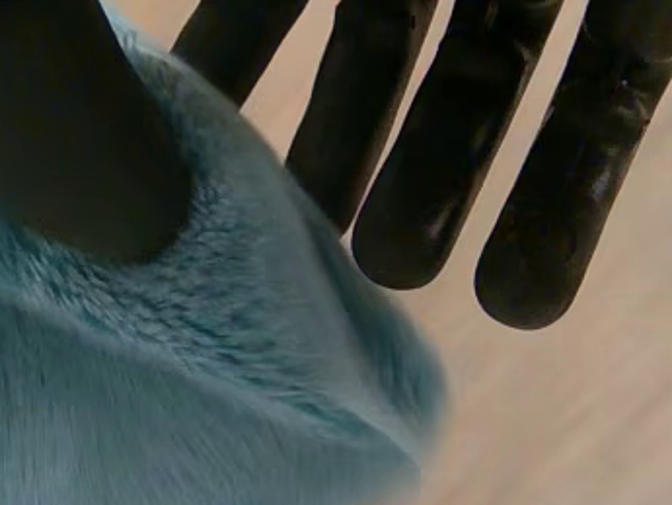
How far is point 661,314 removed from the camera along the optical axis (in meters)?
0.525

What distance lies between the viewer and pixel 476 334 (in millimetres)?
567

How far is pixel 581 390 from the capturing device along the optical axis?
0.537 meters

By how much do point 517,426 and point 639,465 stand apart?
8.3 centimetres

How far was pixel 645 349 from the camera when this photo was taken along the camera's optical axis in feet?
1.724

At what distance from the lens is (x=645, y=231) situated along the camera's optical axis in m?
0.534

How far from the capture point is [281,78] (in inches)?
25.49

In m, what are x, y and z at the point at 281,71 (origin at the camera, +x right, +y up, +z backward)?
(-0.046, 0.150, -0.649)

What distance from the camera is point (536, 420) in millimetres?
545

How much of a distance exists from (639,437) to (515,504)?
0.317ft

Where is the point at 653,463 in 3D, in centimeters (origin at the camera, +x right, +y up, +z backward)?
(21.2, -14.1, -51.5)

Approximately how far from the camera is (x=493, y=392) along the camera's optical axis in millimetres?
557

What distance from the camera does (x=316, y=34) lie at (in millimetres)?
639

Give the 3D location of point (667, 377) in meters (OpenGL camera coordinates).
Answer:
(0.220, -0.084, -0.519)
